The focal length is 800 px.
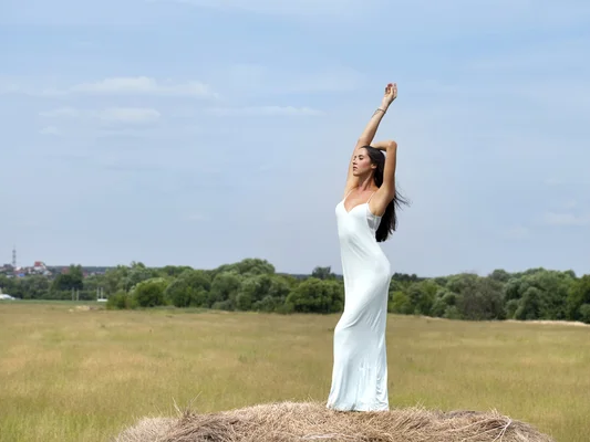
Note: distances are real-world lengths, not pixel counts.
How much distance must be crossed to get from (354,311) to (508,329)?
2869 cm

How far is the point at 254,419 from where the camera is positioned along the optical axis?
8.00 m

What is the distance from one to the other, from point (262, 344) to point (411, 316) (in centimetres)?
2537

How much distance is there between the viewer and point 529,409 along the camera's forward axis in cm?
1343

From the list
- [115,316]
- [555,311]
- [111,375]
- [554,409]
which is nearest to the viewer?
[554,409]

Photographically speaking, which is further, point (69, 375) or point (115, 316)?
point (115, 316)

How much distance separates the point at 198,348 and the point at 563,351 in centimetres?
1099

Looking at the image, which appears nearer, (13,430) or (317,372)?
(13,430)

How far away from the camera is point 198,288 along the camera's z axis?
67.9 metres

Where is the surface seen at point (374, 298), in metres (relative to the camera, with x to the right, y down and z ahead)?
(0.85, 0.83, 8.47)

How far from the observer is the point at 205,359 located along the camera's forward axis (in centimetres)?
1986

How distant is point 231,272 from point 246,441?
63.4m

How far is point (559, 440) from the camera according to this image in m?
11.0

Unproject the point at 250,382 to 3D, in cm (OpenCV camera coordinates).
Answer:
(-86, 315, 1546)

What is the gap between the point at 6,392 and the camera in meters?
14.6

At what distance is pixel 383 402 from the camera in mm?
8538

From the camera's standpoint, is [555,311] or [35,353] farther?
[555,311]

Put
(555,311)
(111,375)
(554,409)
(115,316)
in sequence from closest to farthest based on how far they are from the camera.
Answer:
(554,409), (111,375), (115,316), (555,311)

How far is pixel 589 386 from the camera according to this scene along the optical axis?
17105 millimetres

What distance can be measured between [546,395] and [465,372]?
3.53 meters

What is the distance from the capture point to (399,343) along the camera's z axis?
27.5 metres

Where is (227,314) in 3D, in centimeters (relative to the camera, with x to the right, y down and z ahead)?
(-392, 543, 4622)

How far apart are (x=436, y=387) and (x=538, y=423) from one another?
377 centimetres
